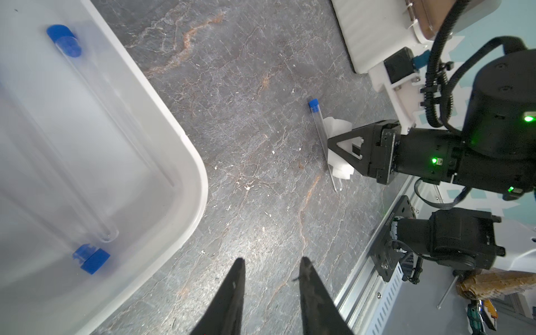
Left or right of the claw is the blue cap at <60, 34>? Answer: left
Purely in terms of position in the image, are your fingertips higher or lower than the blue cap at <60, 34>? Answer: lower
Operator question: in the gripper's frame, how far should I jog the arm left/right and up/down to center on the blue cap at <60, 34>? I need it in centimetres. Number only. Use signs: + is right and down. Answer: [-17.2, -10.7]
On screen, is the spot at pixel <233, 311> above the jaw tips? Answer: no
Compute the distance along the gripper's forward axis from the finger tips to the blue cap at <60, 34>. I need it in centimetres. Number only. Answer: 11.9
